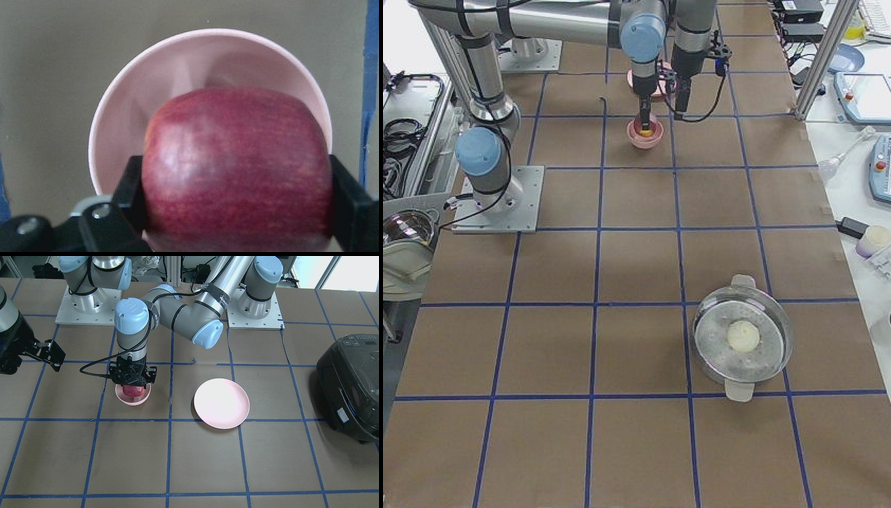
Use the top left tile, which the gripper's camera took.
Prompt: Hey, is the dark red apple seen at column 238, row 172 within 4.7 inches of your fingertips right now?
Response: yes

